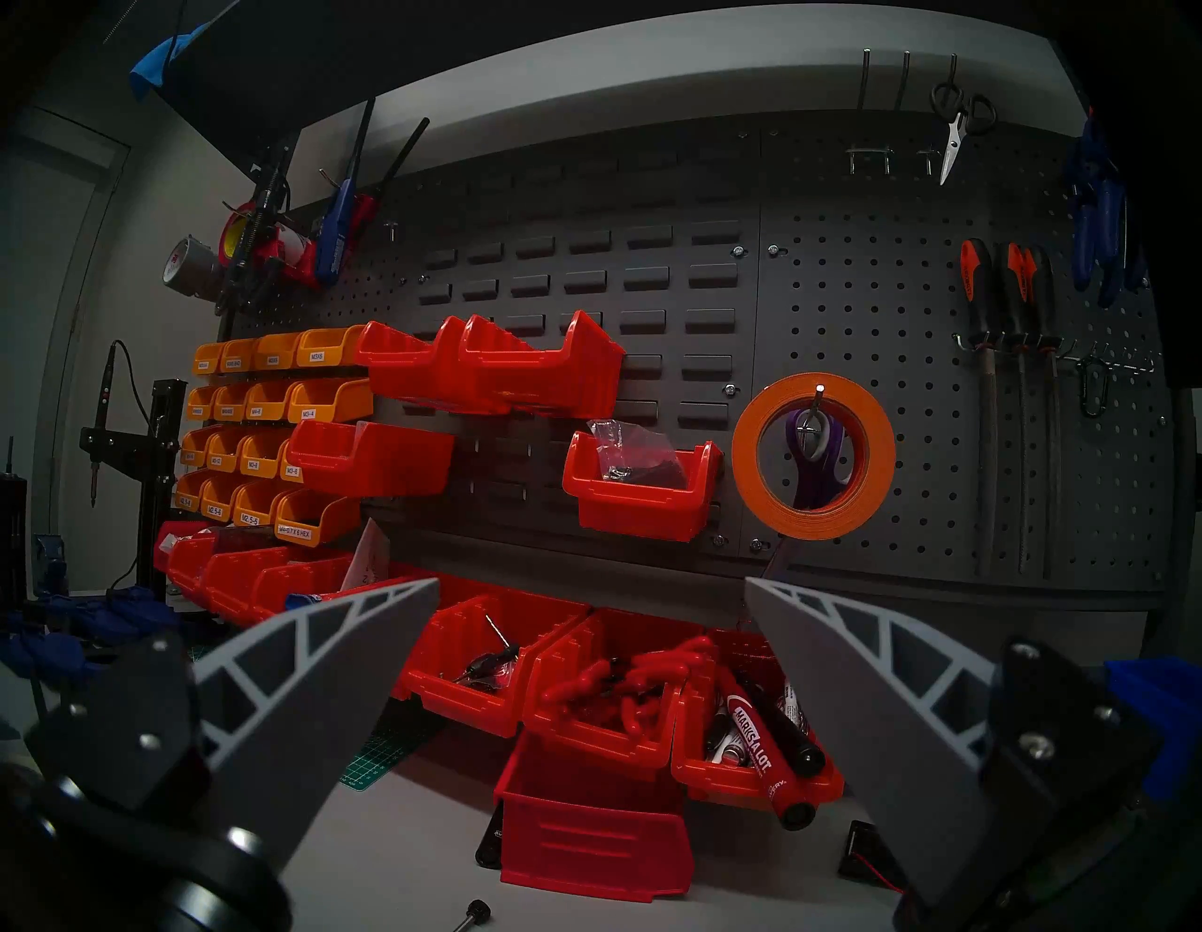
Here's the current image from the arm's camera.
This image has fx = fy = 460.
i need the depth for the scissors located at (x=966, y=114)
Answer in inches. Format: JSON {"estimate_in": 11.7}
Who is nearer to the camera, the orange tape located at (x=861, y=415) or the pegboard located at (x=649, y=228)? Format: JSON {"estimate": "orange tape"}
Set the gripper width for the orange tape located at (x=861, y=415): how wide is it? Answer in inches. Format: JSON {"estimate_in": 4.4}
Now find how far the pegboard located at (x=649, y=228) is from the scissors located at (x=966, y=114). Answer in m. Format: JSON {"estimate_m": 0.330}
